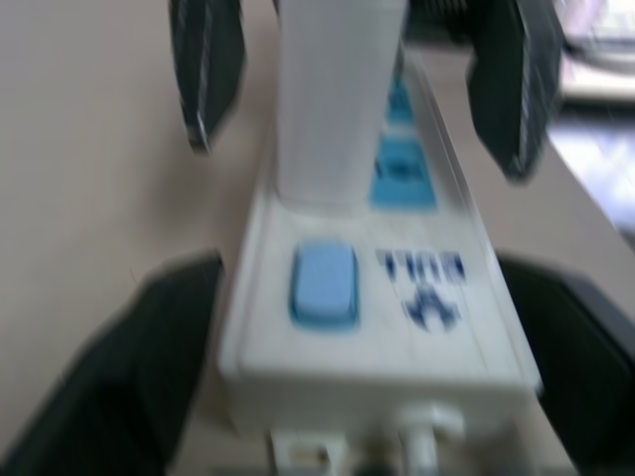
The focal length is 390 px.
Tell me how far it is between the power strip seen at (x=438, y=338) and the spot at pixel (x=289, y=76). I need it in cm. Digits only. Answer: 6.0
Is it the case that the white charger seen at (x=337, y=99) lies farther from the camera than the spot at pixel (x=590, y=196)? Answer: No
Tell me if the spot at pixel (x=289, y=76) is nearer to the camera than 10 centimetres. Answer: Yes
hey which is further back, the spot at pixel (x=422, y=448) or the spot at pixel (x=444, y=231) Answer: spot at pixel (x=444, y=231)
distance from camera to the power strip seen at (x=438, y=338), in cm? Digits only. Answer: 7.4
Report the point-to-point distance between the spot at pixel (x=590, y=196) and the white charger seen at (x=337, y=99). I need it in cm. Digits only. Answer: 13.5
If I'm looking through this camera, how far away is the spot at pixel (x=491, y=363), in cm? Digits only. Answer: 7.0
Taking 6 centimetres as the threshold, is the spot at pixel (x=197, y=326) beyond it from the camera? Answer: Yes
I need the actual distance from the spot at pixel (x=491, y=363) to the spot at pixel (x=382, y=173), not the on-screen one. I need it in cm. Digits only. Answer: 5.8
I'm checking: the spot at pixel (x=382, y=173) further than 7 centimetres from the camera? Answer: Yes
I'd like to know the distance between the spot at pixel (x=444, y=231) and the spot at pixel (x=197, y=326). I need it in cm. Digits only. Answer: 6.1
